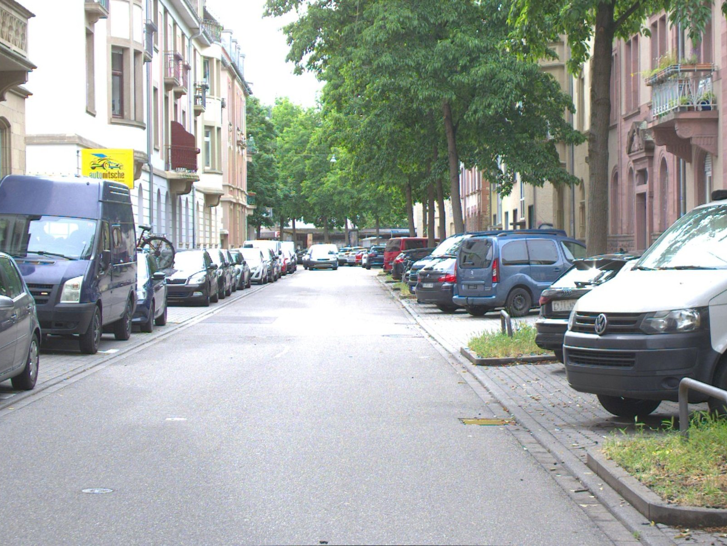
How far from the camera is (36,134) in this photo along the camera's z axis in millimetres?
32442

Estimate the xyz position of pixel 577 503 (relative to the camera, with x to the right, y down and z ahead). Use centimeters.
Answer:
(130, 139, 949)

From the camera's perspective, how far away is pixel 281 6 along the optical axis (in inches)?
1911

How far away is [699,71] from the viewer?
34324 millimetres

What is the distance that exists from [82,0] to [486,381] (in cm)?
2392

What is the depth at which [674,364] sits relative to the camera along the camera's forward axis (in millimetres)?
12101

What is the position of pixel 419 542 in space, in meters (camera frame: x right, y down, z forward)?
(0.29, 1.40, 8.14)

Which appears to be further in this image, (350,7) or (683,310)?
(350,7)

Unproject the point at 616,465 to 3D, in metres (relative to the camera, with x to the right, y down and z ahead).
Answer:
(1.70, 1.28, 10.43)

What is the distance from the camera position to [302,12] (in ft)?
159

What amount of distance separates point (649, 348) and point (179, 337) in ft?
49.5

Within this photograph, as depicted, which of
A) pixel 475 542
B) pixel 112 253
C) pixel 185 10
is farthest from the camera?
pixel 185 10

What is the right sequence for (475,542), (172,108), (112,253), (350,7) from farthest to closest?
(172,108) → (350,7) → (112,253) → (475,542)

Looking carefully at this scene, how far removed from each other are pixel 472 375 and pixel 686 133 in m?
19.5

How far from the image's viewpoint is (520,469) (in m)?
10.9

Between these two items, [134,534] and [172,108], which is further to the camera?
[172,108]

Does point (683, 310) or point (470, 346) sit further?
point (470, 346)

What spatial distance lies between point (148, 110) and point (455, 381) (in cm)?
2950

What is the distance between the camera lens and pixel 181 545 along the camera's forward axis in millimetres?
7945

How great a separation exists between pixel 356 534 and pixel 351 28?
1616 inches

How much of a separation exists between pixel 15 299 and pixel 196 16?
169ft

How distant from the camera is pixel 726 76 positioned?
3475cm

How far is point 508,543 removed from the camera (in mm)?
8212
